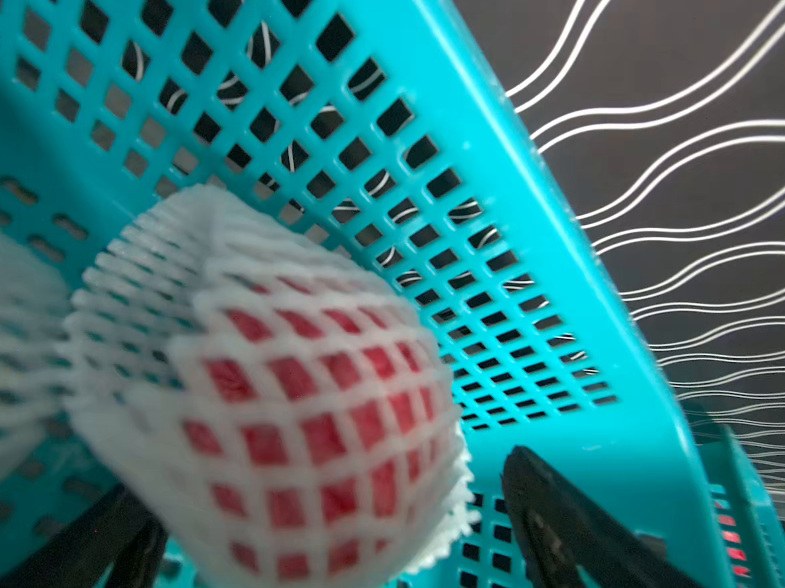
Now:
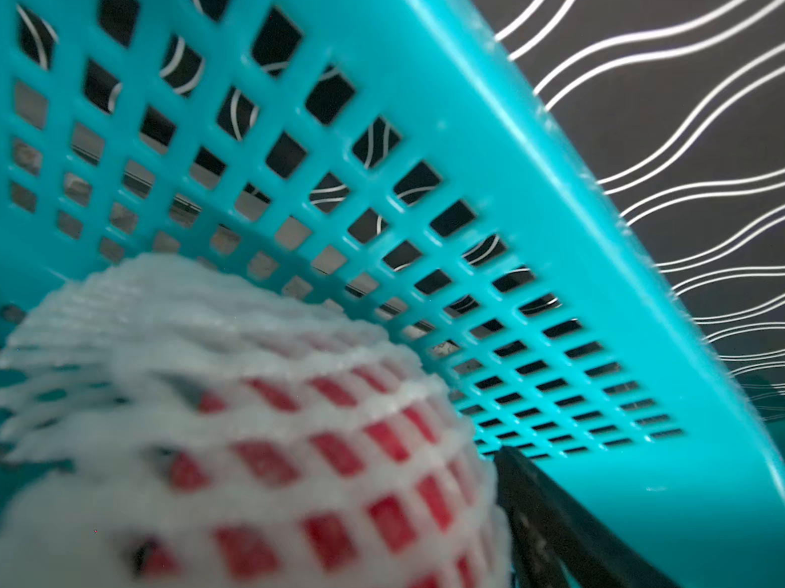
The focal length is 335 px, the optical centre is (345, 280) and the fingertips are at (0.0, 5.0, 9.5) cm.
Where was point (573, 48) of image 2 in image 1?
[561, 112]
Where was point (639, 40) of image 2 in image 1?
[609, 113]
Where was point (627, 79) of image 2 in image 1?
[599, 141]
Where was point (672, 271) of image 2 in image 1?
[630, 300]
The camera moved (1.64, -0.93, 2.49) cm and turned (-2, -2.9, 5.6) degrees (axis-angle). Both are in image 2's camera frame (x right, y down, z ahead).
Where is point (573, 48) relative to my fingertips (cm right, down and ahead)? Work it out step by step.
Match in image 1: (561, 112)
Lens distortion: small
With the camera's turn undone = (561, 112) rotated by (2, 2.9, -5.6) degrees = (571, 69)
Parallax in y = 69 − 48 = 21 px
Pixels from centre = 69 − 280 = -211 px
Depth = (focal length × move down − pixels from centre × move ahead) / parallax = (335 × (-0.93) − (-211) × 2.49) / 21 = (-311.55 − (-525.39)) / 21 = 213.84 / 21 = 10.2 cm
Right of the camera ≈ 7.0 cm
Down from the camera ≈ -6.7 cm
From the fingertips = (right, down, depth) − fingertips = (7.0, -6.7, 10.2) − (0.0, 5.0, 9.5) = (7.0, -11.7, 0.7) cm
Between the fingers? no
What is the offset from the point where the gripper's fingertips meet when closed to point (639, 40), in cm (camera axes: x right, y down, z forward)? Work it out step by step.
Match in image 1: (609, 113)
Lens distortion: small
With the camera's turn undone = (609, 113) rotated by (2, 2.9, -5.6) degrees = (624, 63)
Parallax in y = 63 − 40 = 23 px
Pixels from centre = 63 − 280 = -217 px
Depth = (focal length × move down − pixels from centre × move ahead) / parallax = (335 × (-0.93) − (-217) × 2.49) / 23 = (-311.55 − (-540.33)) / 23 = 228.78 / 23 = 9.9 cm
Right of the camera ≈ 8.7 cm
Down from the camera ≈ -6.7 cm
From the fingertips = (right, down, depth) − fingertips = (8.7, -6.7, 9.9) − (0.0, 5.0, 9.5) = (8.7, -11.7, 0.4) cm
Between the fingers? no
